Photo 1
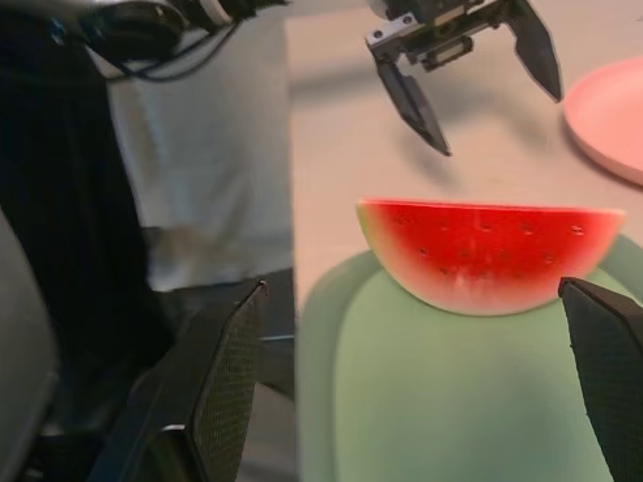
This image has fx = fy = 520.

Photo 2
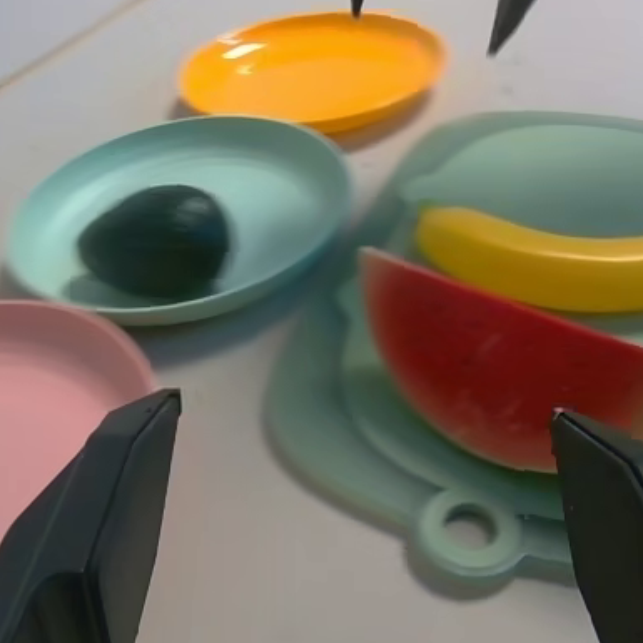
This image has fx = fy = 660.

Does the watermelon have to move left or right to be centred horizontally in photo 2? left
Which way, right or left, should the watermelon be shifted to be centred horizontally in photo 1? left
